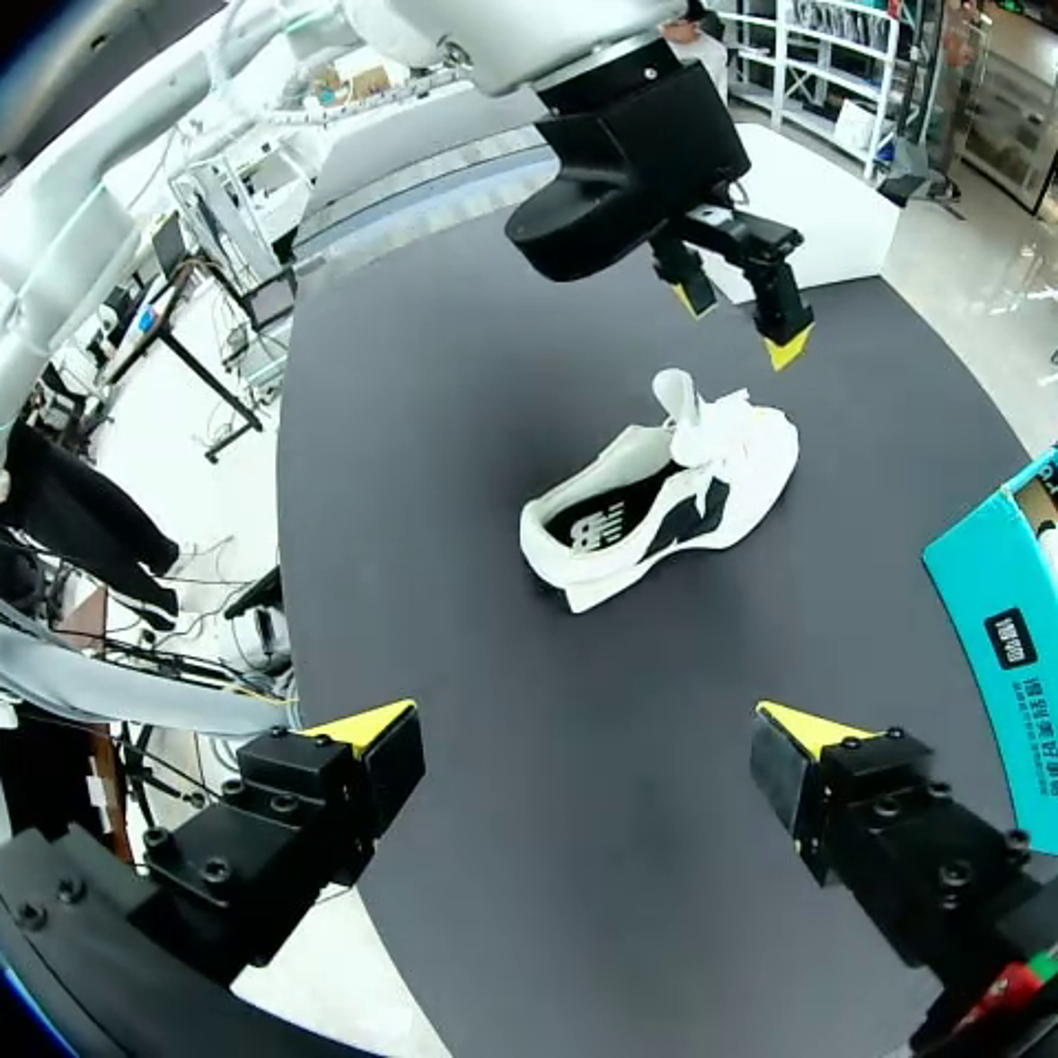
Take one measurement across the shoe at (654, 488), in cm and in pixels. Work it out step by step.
Real size ~ 13.2 cm
Edges: (611, 445), (712, 547)
Size in the image = sqrt((712 - 611)**2 + (547 - 445)**2) = 144 px
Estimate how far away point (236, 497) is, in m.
1.542
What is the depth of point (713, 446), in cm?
36.5
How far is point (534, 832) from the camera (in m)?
0.357
